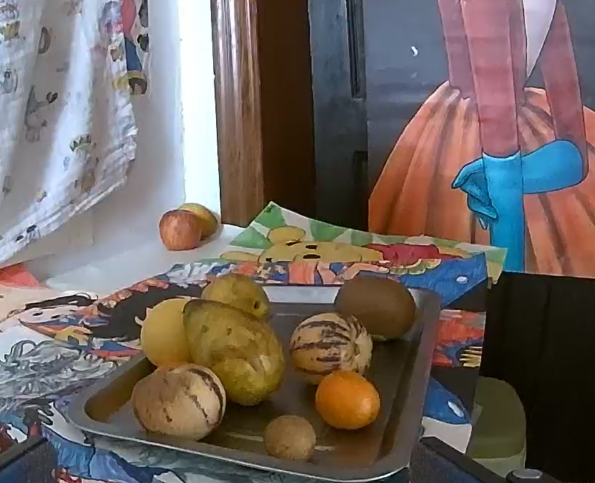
does the spot at (63, 354) exceed 200 millimetres in distance from the camera
(Y/N) Y.
Quick check: how far is the spot at (537, 181) from the spot at (385, 223)? A rough figure will do. Write numbers in words. Three hundred five millimetres.
If you stretched a string from the spot at (521, 6) straight to the spot at (138, 81), how long would it be? A rough figure will do. Write numbers in words. Six hundred eighty-eight millimetres.
how much behind the spot at (53, 144) is the spot at (537, 181)
A rough figure will do. Write numbers in words. Three hundred thirty-one millimetres.
Is the spot at (385, 223) nearer to the camera than the spot at (138, 81), or the other way round? The spot at (138, 81).
Looking at this photo, what's the depth of the spot at (584, 19)? A rough figure will do. Write numbers in words. Eight hundred fifty-seven millimetres.
What's the z-distance of the spot at (521, 6) from the camera? A rough figure will do. Write numbers in words. Eight hundred eighty-five millimetres.
